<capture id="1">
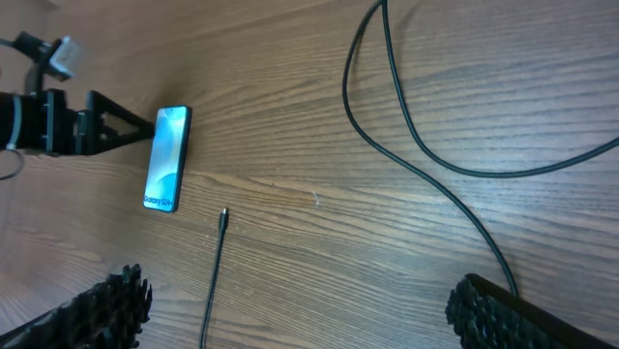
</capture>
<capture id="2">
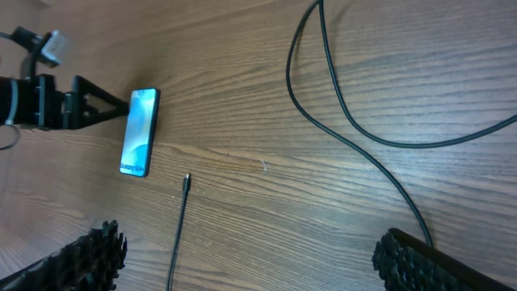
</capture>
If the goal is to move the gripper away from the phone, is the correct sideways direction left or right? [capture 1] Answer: Right
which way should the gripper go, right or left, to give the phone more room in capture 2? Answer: Right
